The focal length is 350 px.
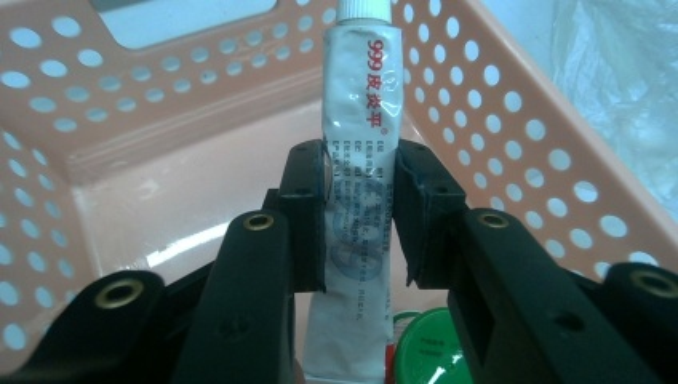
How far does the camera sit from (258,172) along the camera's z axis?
19.6 centimetres

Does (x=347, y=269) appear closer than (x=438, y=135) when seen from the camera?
Yes

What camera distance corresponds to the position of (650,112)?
0.751ft

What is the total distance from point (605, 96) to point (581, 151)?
0.146 metres

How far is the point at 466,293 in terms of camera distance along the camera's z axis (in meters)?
0.074

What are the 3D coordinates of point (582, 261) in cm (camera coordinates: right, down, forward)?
(10.4, 3.0, 14.6)

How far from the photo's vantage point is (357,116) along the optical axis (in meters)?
0.099

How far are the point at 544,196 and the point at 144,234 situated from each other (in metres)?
0.192

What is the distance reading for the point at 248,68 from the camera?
19.7cm

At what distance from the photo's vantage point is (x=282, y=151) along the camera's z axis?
0.201 m

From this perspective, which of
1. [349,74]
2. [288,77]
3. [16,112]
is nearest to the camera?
[349,74]

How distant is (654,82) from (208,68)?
294mm

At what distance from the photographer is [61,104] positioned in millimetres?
162

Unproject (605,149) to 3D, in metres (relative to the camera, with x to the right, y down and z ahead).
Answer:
(0.095, -0.015, 0.122)

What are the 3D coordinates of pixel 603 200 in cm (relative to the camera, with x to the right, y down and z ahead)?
(9.9, 0.3, 12.7)

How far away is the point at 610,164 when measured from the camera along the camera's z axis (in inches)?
4.74

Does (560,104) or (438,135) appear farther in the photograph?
(438,135)

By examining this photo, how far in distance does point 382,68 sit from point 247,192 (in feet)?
0.387

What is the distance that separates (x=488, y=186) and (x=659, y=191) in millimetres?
120

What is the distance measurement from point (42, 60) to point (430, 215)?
0.169 metres

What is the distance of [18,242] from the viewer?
0.423ft

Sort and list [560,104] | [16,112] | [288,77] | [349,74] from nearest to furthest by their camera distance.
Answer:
1. [349,74]
2. [560,104]
3. [16,112]
4. [288,77]

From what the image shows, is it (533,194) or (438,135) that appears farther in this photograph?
(438,135)
